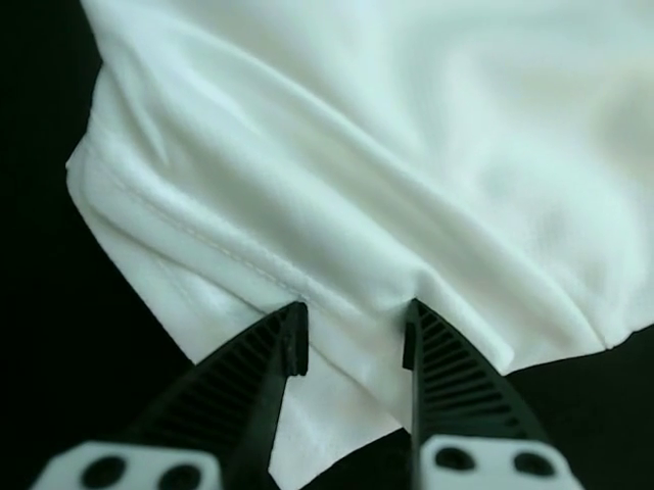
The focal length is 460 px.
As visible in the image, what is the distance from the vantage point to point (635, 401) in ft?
0.492

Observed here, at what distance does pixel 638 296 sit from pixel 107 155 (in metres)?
0.164

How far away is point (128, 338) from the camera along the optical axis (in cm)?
13.5

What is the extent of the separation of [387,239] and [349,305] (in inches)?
0.92

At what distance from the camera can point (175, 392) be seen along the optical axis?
0.323ft

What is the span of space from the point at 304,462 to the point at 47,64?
13.7cm

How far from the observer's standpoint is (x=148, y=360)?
137 millimetres

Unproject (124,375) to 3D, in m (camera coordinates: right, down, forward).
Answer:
(-0.059, 0.040, 0.138)

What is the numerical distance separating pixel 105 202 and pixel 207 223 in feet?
0.092

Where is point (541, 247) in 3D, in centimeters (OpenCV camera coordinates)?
(6.7, 0.2, 14.3)

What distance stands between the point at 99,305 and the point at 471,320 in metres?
0.111

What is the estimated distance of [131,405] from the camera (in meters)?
0.140

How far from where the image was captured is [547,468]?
0.261 feet

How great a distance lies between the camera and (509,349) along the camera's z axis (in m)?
0.150

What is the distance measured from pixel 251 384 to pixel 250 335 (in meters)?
0.017

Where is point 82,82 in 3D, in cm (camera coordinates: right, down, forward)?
(-6.1, -4.0, 11.8)

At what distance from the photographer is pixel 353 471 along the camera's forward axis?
0.155m

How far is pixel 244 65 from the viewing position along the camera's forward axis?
0.424ft
